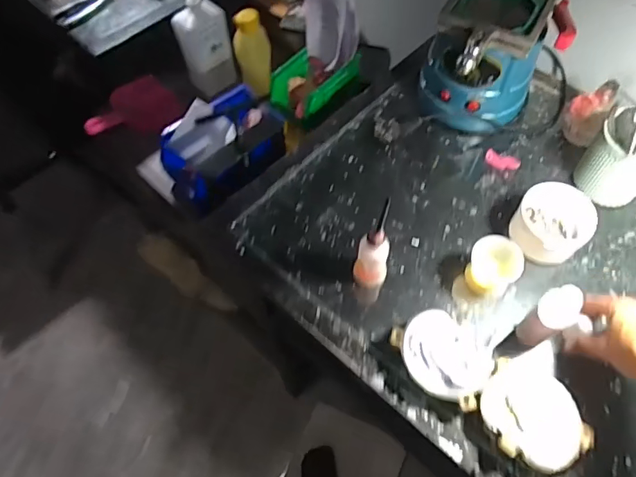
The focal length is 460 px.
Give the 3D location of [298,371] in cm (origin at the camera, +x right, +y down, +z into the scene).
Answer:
(-5.4, 36.8, 127.9)

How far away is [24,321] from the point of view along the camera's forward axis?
4.754ft

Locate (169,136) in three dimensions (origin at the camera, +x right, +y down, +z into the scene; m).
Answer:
(-0.272, -0.187, 0.847)

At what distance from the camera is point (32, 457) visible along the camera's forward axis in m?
1.253

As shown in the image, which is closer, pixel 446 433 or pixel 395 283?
pixel 446 433

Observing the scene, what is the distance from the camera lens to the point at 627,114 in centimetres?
60.8

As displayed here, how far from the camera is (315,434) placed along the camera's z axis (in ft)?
4.073

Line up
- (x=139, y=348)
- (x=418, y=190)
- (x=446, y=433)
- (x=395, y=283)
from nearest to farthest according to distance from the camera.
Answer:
1. (x=446, y=433)
2. (x=395, y=283)
3. (x=418, y=190)
4. (x=139, y=348)

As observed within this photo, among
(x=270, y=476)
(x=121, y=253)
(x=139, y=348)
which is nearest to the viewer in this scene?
(x=270, y=476)

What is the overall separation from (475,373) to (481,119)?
1.303 ft

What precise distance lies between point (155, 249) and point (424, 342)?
31.98 inches

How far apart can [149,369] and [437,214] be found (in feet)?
3.334

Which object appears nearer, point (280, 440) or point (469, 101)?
point (469, 101)

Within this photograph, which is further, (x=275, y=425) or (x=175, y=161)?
(x=275, y=425)

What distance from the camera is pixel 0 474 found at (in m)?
1.240

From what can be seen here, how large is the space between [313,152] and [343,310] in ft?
0.873

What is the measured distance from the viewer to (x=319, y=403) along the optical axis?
1.262 meters

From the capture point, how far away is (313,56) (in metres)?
0.873

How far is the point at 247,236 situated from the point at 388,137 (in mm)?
267

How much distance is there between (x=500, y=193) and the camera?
0.682 metres

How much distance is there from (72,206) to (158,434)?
0.743m

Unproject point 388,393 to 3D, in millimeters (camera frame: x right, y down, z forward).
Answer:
(84, 185, 549)

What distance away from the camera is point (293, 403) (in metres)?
1.264
